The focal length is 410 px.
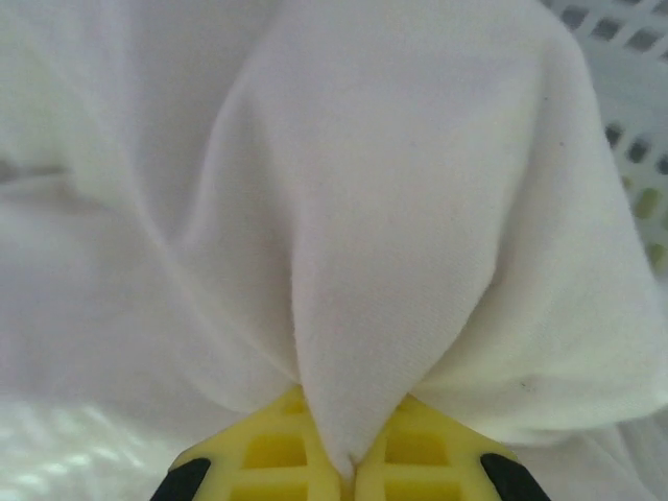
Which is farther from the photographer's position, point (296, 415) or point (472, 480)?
point (296, 415)

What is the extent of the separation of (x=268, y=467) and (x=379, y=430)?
0.021 meters

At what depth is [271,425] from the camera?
7.4 centimetres

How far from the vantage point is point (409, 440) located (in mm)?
71

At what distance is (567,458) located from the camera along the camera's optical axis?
12.2 centimetres

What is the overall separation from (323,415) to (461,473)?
0.093ft

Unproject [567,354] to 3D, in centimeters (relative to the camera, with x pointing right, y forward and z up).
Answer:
(5.4, 9.5, -2.4)

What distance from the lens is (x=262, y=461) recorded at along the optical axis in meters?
0.071

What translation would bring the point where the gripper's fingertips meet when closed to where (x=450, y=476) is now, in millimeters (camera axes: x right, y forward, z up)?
(15, -35, 4)

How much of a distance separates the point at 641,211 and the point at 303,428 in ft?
0.421

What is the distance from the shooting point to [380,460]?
63mm

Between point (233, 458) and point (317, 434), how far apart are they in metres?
0.014

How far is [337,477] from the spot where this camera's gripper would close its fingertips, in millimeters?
34

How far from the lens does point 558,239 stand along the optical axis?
0.283 feet

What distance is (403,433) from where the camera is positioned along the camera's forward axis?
0.234 ft

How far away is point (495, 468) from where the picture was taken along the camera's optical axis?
2.32 inches

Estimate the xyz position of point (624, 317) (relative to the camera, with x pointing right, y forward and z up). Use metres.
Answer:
(0.066, 0.092, -0.015)

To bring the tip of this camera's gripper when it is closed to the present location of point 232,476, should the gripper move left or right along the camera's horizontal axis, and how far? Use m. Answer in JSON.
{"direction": "left", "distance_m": 0.017}

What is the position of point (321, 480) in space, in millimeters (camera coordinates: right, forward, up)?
(-2, 57, -33)

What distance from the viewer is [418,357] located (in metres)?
0.079
